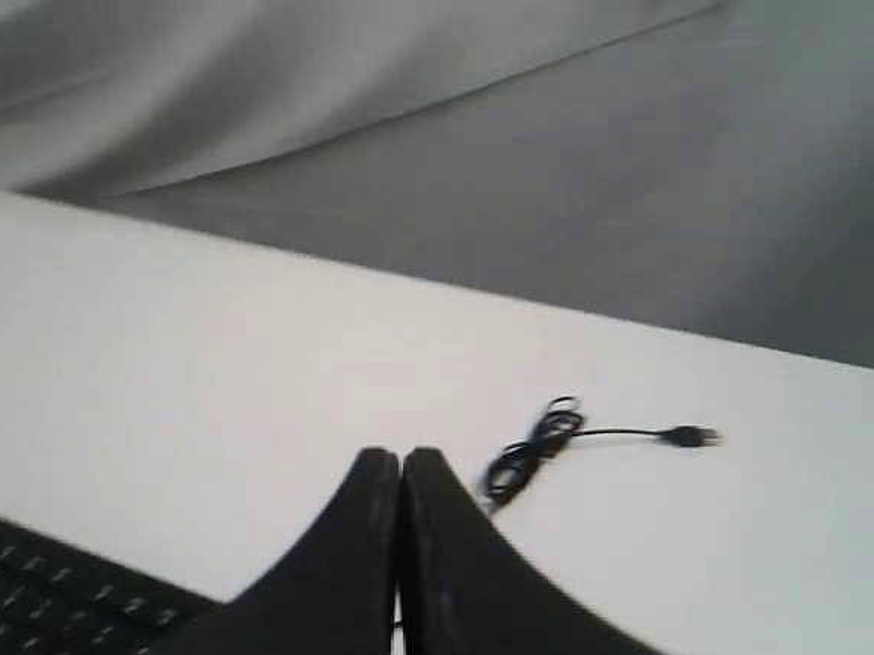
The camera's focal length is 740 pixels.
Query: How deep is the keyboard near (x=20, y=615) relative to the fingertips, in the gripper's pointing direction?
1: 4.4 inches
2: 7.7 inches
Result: 2
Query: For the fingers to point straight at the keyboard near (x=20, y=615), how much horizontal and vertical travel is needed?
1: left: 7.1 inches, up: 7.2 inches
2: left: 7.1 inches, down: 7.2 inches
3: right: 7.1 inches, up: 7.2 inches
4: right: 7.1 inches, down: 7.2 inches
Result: 2
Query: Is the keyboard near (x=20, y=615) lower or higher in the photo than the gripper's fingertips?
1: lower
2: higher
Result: 1
